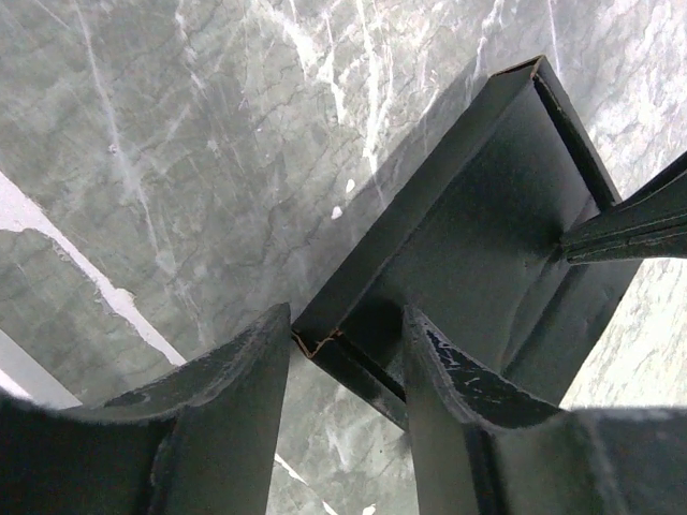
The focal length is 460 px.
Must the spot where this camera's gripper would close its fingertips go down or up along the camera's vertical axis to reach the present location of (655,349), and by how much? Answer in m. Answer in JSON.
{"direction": "down", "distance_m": 0.039}

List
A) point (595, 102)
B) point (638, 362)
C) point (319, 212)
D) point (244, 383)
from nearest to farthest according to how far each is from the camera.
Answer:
point (244, 383), point (319, 212), point (595, 102), point (638, 362)

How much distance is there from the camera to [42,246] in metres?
0.123

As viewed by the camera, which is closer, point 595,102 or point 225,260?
point 225,260

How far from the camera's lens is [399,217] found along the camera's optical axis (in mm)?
160

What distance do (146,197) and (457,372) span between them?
9.7 cm

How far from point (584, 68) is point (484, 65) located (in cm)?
6.5

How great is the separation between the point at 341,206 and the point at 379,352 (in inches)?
2.04

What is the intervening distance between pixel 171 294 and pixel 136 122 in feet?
0.162

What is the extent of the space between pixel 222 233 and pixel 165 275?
0.021 meters

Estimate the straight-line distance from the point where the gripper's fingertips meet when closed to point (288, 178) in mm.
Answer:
48

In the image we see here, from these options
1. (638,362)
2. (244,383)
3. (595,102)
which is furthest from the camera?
(638,362)

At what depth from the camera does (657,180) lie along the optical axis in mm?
168

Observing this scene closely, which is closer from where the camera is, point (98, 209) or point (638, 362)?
point (98, 209)

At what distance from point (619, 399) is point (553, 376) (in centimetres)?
11.7

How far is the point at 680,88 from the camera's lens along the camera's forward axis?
25.5cm

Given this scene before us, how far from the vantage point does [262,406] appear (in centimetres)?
12.5

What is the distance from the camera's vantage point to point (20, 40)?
0.116 meters

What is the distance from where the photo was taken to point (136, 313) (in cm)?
13.6

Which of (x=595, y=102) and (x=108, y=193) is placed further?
(x=595, y=102)

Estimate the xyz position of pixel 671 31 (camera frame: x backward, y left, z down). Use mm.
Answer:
(-244, -180, -124)

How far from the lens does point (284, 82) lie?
14.8cm

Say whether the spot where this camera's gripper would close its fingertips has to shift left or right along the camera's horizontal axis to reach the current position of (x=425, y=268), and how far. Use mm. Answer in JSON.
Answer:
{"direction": "right", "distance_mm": 26}

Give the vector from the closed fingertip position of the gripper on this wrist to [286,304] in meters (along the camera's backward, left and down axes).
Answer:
(-0.005, 0.020, -0.003)

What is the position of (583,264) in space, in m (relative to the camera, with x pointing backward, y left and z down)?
(-0.188, -0.100, 0.003)

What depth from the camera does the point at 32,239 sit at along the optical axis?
12.2cm

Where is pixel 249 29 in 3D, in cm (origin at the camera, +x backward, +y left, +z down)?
(-14.1, 2.8, -6.9)
